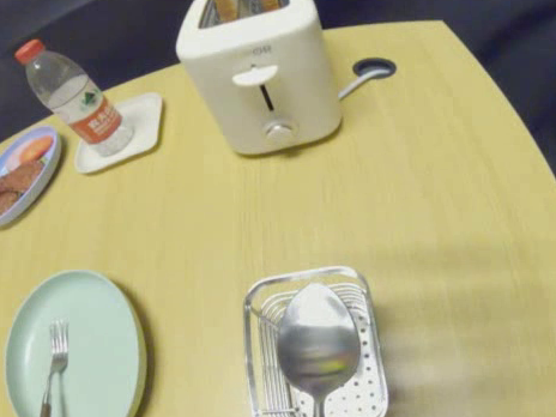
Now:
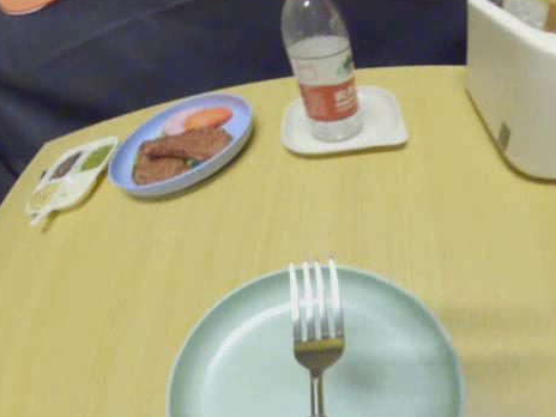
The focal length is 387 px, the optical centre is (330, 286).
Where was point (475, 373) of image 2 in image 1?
[166, 340]
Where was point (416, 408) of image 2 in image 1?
[126, 368]
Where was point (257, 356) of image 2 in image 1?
[48, 339]
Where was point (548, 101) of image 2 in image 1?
[213, 93]
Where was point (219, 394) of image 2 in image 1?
[34, 367]
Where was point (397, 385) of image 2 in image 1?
[116, 352]
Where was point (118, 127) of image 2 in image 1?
out of view
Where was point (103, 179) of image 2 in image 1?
out of view
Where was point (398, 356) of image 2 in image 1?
[116, 331]
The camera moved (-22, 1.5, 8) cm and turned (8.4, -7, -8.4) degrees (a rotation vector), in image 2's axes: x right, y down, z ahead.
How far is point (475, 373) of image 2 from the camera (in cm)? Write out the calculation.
Same point in image 1: (166, 340)
Lens distortion: too large to triangulate
Depth by eye: about 25.2 cm
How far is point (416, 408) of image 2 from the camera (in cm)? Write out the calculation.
Same point in image 1: (126, 368)
Lens distortion: too large to triangulate
Depth by eye: about 24.0 cm
